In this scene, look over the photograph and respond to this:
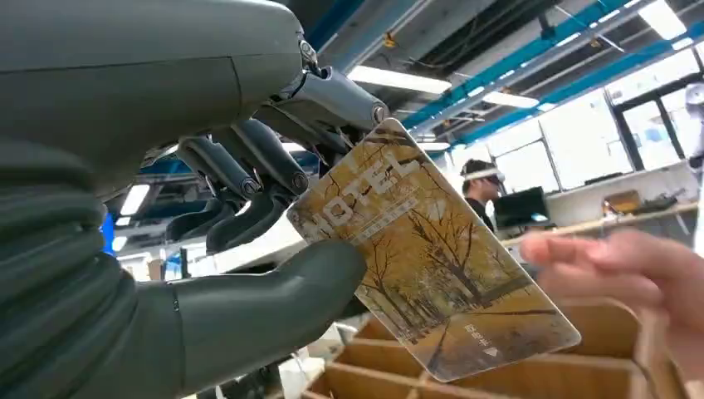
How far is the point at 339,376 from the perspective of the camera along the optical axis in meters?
0.230

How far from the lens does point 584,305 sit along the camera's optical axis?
0.159m

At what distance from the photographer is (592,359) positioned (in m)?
0.141

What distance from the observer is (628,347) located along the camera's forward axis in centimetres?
14.5

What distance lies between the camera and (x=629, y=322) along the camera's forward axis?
0.479 feet

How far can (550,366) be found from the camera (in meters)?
0.150

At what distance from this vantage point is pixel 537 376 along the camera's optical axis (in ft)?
0.502

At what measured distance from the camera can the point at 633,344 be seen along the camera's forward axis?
14.3cm

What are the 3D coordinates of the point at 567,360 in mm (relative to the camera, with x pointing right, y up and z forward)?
(87, -66, 146)

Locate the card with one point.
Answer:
[432, 267]
